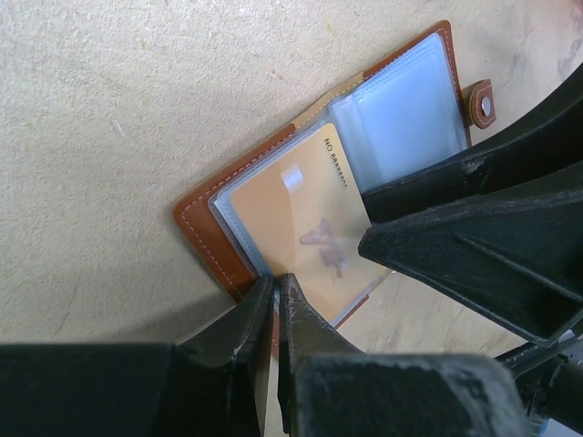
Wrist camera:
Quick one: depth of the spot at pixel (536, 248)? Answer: 5.2 inches
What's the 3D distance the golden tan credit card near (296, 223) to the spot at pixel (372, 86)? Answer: 2.8 inches
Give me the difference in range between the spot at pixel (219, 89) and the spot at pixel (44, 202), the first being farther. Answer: 0.9 inches
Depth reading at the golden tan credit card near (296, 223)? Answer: 5.8 inches
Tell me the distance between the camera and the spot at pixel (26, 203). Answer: 4.0 inches
